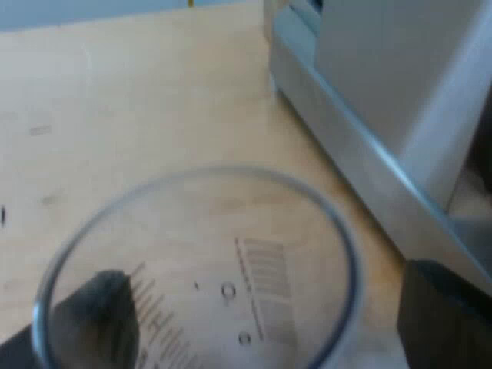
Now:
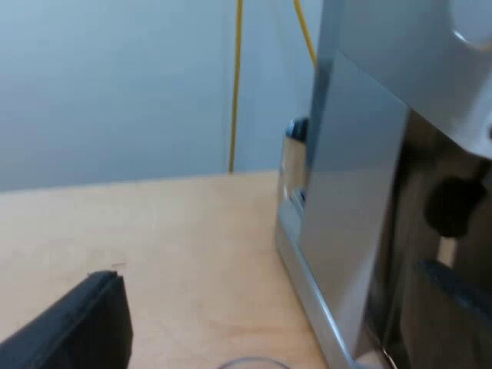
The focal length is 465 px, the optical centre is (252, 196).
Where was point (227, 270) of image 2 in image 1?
[206, 125]
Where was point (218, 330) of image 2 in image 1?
[205, 204]
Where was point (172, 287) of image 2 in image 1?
[127, 152]
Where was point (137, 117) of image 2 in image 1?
out of view
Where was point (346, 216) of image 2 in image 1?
out of view
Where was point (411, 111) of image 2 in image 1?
out of view
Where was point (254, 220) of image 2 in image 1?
[236, 59]
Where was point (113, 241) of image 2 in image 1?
[31, 98]
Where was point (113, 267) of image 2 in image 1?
[33, 133]
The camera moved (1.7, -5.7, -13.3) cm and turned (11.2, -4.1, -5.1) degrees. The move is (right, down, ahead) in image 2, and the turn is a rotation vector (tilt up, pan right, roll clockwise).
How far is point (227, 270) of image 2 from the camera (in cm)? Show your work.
Match in image 1: (206, 125)
Lens distortion: small
With the camera's turn undone = (206, 125) rotated by (-11.2, 4.1, 5.1) degrees = (242, 214)
Shift in y = 214 - 270 = -56 px
Pixels from centre = 214 - 196 = 18 px
Depth = (focal length × move down - pixels from centre × move ahead) / shift = (465 × (-5.7) - 18 × (-13.3)) / (-56) = (-2650.5 - (-239.4)) / (-56) = -2411.1 / (-56) = 43.1 cm
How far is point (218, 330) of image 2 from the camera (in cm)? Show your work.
Match in image 1: (205, 204)
Lens distortion: small
With the camera's turn undone = (205, 204) rotated by (-11.2, 4.1, 5.1) degrees = (233, 293)
Shift in y = 293 - 330 = -37 px
Pixels from centre = 293 - 196 = 97 px
Depth = (focal length × move down - pixels from centre × move ahead) / shift = (465 × (-5.7) - 97 × (-13.3)) / (-37) = (-2650.5 - (-1290.1)) / (-37) = -1360.4 / (-37) = 36.8 cm
